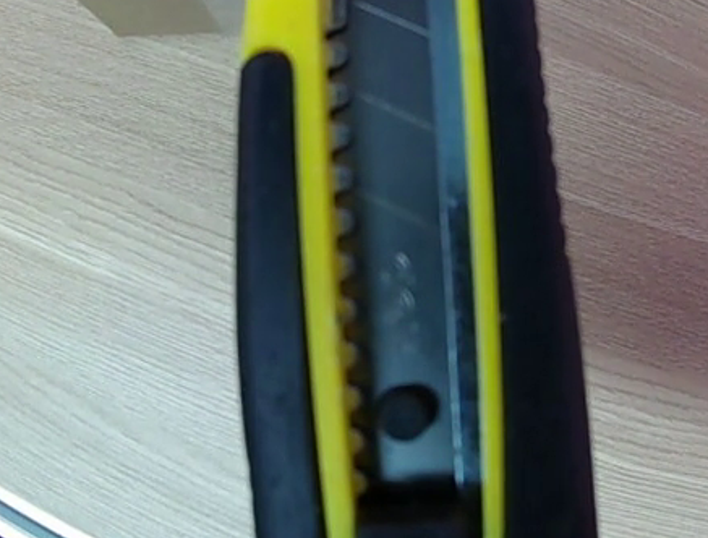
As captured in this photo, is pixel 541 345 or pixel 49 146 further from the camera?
pixel 49 146

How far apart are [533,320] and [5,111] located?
254mm

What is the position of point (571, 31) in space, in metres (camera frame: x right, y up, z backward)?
(0.080, 0.088, -0.234)

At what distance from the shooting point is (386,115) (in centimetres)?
6.5

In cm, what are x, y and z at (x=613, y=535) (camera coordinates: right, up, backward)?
(9.7, -10.3, -23.2)

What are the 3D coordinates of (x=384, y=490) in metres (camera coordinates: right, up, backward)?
(0.003, -0.021, -0.062)

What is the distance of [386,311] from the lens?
0.209 ft

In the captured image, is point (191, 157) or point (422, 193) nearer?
point (422, 193)

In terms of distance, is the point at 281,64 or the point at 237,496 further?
the point at 237,496

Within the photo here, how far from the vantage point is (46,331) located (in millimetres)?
242

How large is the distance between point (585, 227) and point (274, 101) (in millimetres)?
194

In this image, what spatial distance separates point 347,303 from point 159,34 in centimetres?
21.3

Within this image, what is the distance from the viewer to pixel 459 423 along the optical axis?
6.2cm

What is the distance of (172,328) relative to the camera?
0.786 feet

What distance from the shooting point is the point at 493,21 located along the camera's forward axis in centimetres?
5.9

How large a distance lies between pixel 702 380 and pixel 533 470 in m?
0.212

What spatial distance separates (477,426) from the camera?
0.060 metres

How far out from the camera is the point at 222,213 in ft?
0.784

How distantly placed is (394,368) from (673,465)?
21.5 centimetres

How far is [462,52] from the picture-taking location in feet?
0.199
